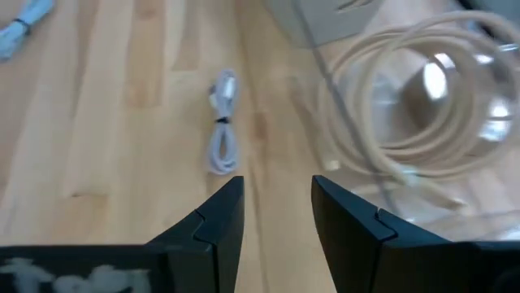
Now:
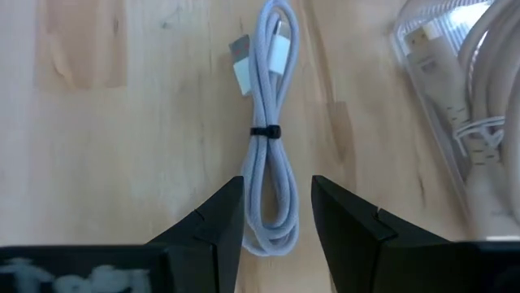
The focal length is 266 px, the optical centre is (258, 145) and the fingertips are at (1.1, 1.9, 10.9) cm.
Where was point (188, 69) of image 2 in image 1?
[188, 98]
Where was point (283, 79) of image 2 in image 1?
[230, 100]
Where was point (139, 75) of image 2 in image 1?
[167, 101]
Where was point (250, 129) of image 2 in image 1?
[214, 120]
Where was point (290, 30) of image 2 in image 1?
[235, 80]
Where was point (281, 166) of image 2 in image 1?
[229, 137]
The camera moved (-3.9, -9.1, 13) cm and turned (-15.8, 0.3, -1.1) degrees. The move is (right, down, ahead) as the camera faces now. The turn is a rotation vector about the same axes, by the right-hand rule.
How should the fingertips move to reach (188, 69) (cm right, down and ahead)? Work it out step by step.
Match in image 1: (188, 98)
Lens distortion: small
Corrected for the turn = (188, 98) rotated by (15.8, -0.3, 1.1) degrees = (182, 15)
Shift in y = 15 − 69 = -54 px
Pixels from centre = 15 − 145 = -130 px
Depth = (focal length × move down − pixels from centre × move ahead) / shift = (266 × (-9.1) − (-130) × 13) / (-54) = (-2420.6 − (-1690)) / (-54) = -730.6 / (-54) = 13.5 cm
Right of the camera = (x − centre x) × depth / focal length = (188 − 258) × 13.5 / 266 = -3.6 cm
Down from the camera = (y − centre y) × depth / focal length = (69 − 145) × 13.5 / 266 = -3.9 cm
From the fingertips = (right, down, depth) − fingertips = (-3.6, -3.9, 13.5) − (1.1, 1.9, 10.9) = (-4.7, -5.8, 2.6) cm
Between the fingers? no
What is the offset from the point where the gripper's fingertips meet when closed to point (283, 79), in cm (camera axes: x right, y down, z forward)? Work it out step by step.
Match in image 1: (230, 100)
Lens distortion: small
Corrected for the turn = (230, 100) rotated by (15.8, -0.3, 1.1) degrees = (228, 18)
Shift in y = 18 − 79 = -61 px
Pixels from centre = 18 − 145 = -127 px
Depth = (focal length × move down − pixels from centre × move ahead) / shift = (266 × (-9.1) − (-127) × 13) / (-61) = (-2420.6 − (-1651)) / (-61) = -769.6 / (-61) = 12.6 cm
Right of the camera = (x − centre x) × depth / focal length = (283 − 258) × 12.6 / 266 = 1.2 cm
Down from the camera = (y − centre y) × depth / focal length = (79 − 145) × 12.6 / 266 = -3.1 cm
From the fingertips = (right, down, depth) − fingertips = (1.2, -3.1, 12.6) − (1.1, 1.9, 10.9) = (0.1, -5.0, 1.7) cm
Between the fingers? no
